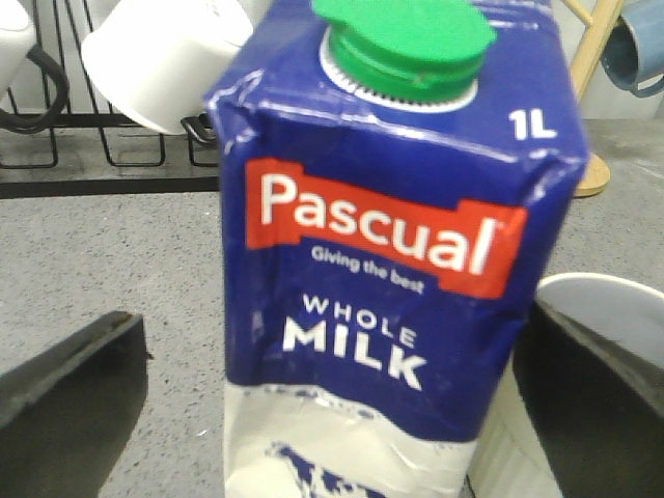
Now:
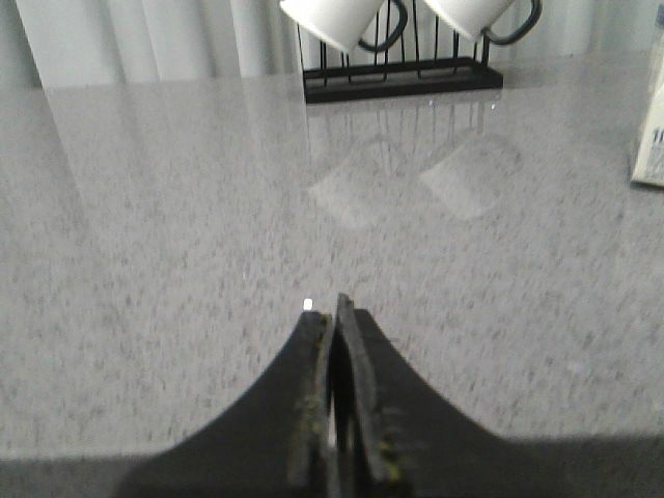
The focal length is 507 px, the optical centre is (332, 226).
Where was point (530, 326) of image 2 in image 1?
out of view
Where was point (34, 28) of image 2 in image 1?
out of view
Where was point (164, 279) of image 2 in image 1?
out of view
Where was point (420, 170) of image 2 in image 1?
out of view
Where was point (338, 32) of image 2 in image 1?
out of view
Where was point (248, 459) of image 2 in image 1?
on the gripper
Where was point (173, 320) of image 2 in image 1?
out of view
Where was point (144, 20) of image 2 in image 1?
out of view
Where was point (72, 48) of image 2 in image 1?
out of view
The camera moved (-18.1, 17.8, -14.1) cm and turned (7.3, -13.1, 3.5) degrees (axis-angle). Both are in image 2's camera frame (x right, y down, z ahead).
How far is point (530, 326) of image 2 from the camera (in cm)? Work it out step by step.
In image 1: out of view, so can't triangulate
Estimated depth ~ 22.2 cm
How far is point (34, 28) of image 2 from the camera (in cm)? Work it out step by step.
In image 1: out of view, so can't triangulate
Estimated depth ~ 70.3 cm
